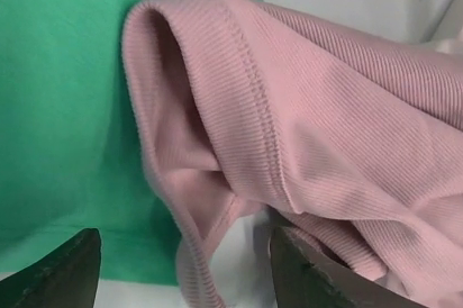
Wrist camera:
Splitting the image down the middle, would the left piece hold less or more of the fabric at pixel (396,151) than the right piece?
less
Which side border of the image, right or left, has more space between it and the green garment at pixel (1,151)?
right
